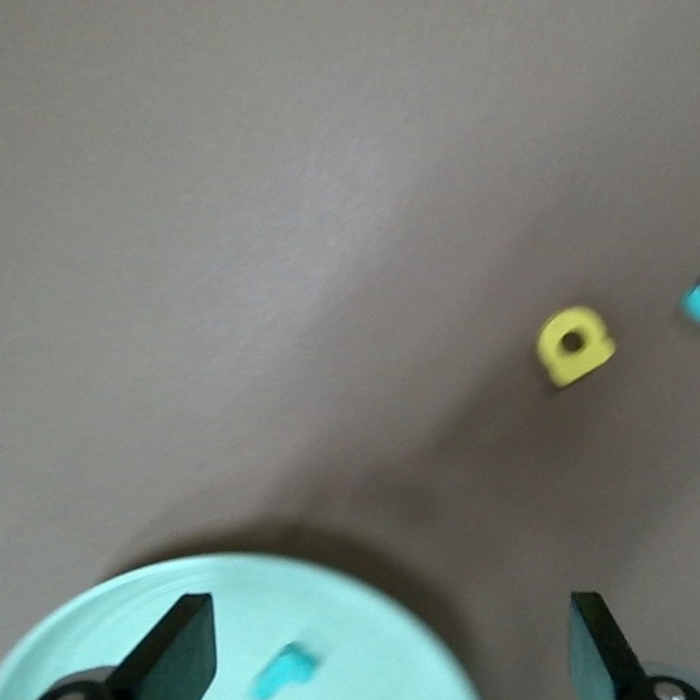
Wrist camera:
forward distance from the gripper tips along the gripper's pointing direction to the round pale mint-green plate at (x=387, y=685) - 8 cm.
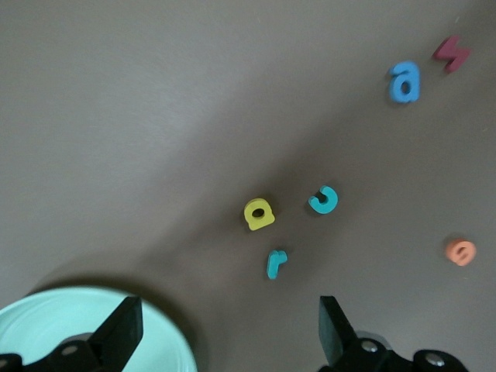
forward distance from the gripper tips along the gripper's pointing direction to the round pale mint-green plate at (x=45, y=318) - 9 cm.
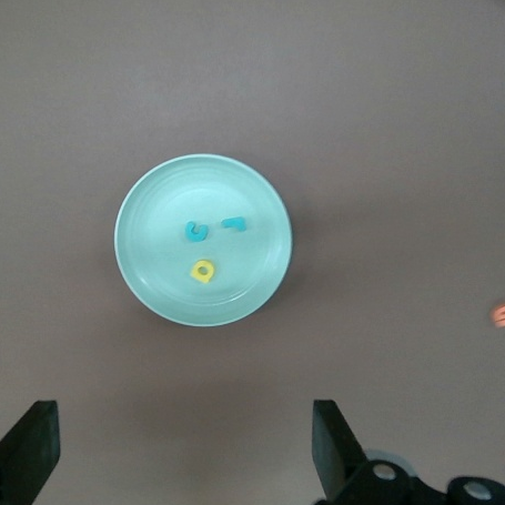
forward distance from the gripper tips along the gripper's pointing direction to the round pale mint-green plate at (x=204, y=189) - 33 cm.
